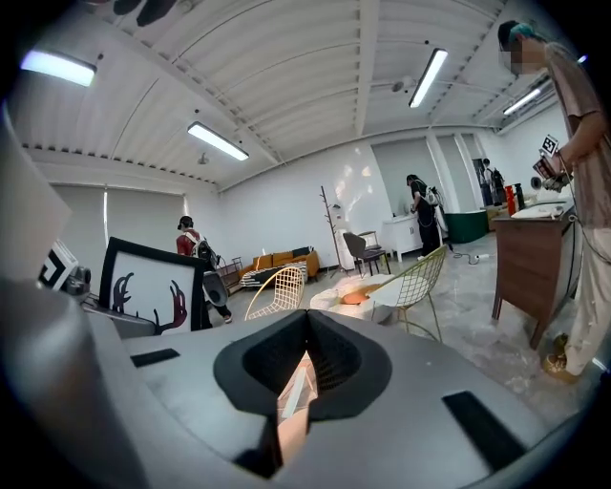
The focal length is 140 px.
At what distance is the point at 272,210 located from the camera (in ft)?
11.311

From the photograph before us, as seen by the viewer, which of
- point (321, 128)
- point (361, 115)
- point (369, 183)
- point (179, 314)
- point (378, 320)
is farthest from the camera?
point (369, 183)

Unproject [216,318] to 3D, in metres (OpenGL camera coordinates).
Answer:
(-1.485, -1.317, -1.964)

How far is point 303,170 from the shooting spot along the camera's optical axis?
318.7 cm

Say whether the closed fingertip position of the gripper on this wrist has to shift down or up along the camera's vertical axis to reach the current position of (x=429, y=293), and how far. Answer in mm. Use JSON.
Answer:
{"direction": "down", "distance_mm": 289}

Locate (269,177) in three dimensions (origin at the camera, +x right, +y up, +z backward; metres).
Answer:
(-0.930, 1.526, -3.400)

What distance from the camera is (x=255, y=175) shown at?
137.27 inches

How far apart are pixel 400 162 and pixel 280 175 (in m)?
2.823

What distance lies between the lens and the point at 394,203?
279.5 cm

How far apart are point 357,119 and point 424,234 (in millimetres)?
2492

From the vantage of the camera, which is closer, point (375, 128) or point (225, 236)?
point (375, 128)

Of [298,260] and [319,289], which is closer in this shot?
[319,289]

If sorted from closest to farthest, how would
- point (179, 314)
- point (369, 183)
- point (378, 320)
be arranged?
point (179, 314)
point (378, 320)
point (369, 183)

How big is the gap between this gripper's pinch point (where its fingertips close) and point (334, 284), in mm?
2430

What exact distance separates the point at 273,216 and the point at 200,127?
7.823 feet

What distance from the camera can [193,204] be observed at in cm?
291.9

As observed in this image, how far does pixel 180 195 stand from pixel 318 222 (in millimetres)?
3334

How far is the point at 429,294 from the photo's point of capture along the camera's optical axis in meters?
0.702

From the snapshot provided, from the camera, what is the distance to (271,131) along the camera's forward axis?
2257 mm

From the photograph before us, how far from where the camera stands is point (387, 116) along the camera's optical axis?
2.258 m

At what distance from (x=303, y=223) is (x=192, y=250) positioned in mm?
2260

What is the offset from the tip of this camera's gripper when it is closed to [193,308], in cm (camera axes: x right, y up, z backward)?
(-16.3, -5.3, -6.5)

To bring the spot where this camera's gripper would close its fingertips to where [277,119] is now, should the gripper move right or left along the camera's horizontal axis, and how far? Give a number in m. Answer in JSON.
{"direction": "left", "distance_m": 0.489}

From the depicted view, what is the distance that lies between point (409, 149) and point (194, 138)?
431.8 cm

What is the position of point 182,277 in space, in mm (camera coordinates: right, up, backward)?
(-175, -55, -163)

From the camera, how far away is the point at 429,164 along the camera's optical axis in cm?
253.6

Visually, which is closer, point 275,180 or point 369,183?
point 369,183
